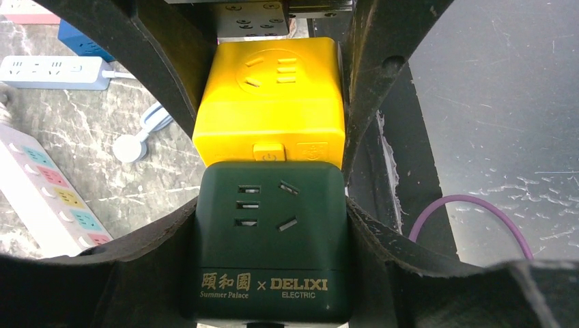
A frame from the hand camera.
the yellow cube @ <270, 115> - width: 2.2 in
